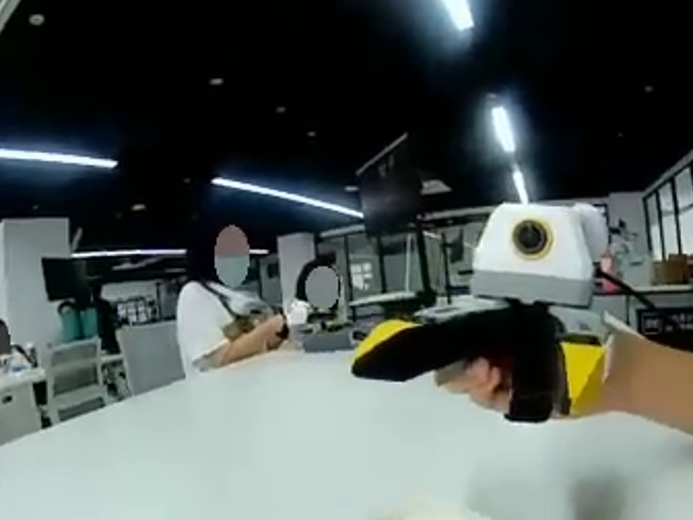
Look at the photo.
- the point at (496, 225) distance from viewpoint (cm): 26.9
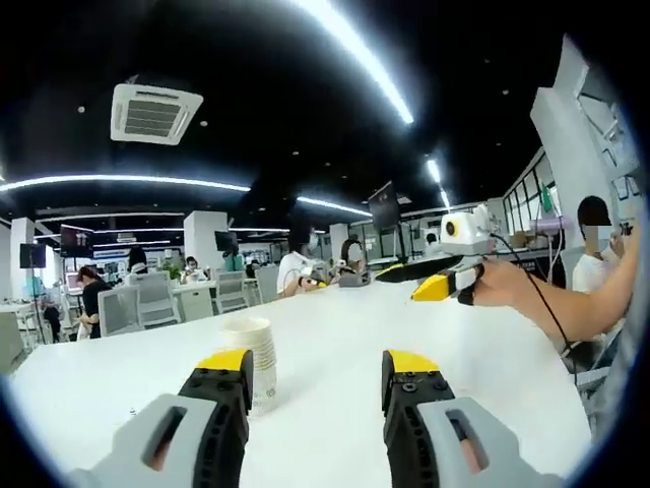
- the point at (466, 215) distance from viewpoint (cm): 26.4
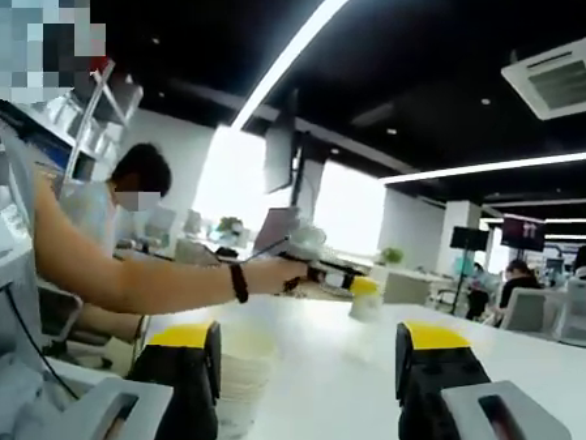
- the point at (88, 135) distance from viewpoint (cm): 190.2
